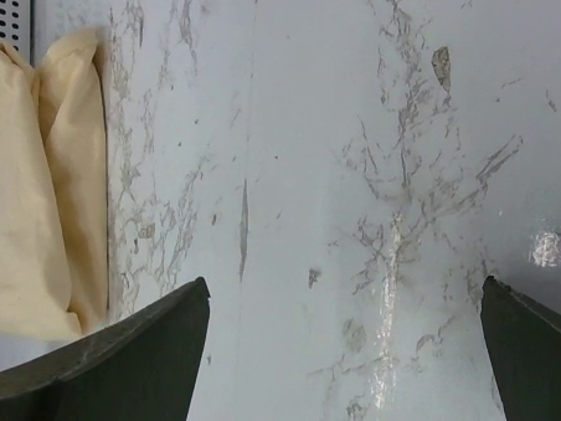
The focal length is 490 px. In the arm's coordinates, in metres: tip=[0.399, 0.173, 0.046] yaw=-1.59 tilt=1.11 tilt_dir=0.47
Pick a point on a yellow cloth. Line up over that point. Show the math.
Yellow cloth: at (32, 262)
Going straight down, the gripper lands at: (412, 286)
Error right in the picture ≈ -0.296 m
Error up in the picture ≈ 0.004 m
Picture right, in the arm's axes = (cos(yaw), sin(yaw)) = (cos(-1.59), sin(-1.59)) = (-0.019, -1.000)
Picture up, in the arm's axes = (-sin(yaw), cos(yaw)) = (1.000, -0.019)
Move = error right × picture right + error up × picture up = -0.296 × (-0.019, -1.000) + 0.004 × (1.000, -0.019) = (0.010, 0.296) m
New position = tip + move = (0.399, 0.173) + (0.010, 0.296) = (0.409, 0.469) m
Distance to move = √(0.010² + 0.296²) = 0.296 m
Lined up to begin with (within 0.02 m)? 0.296 ≥ 0.02, so no
